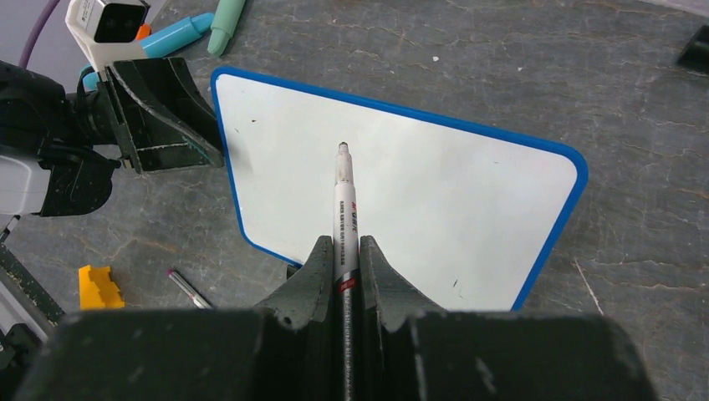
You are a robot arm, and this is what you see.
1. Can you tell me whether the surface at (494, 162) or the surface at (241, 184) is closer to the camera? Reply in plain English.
Looking at the surface at (494, 162) and the surface at (241, 184), what sits nearer the lens is the surface at (494, 162).
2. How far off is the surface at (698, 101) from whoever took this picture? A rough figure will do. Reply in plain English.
The depth at the surface at (698, 101) is 0.36 m.
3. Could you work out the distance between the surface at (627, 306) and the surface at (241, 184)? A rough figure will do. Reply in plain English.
Measured in 3D, the distance from the surface at (627, 306) to the surface at (241, 184) is 0.39 m.
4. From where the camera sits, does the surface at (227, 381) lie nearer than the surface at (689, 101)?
Yes.
